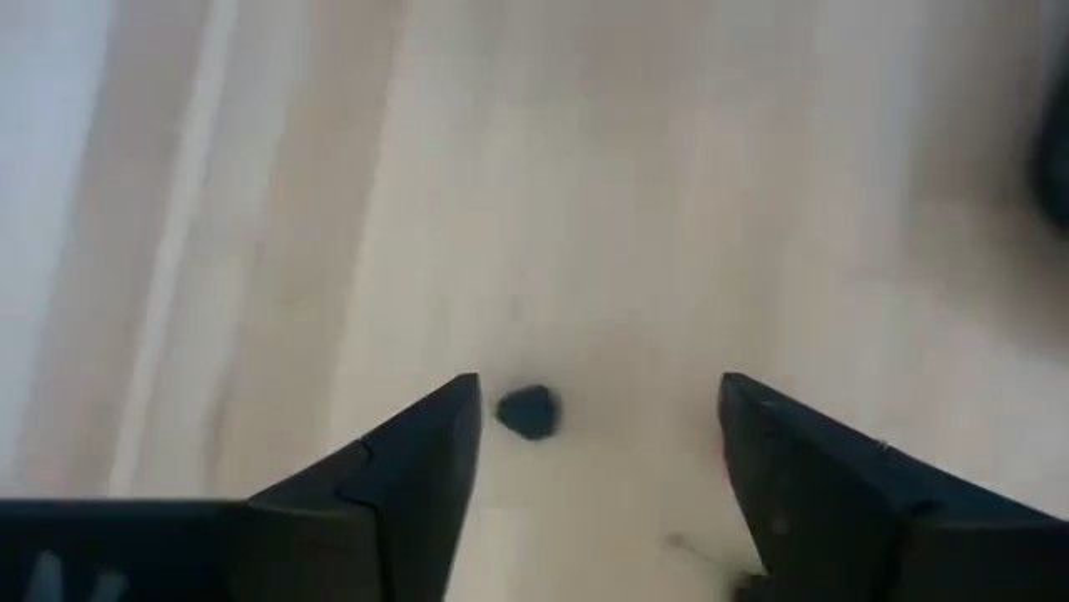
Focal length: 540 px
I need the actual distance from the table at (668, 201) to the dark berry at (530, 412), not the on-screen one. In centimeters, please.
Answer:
11.2 cm
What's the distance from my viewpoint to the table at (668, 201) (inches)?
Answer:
9.6 in
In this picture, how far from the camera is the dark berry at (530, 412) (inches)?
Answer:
9.1 in
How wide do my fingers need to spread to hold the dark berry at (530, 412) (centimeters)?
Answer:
2.8 cm
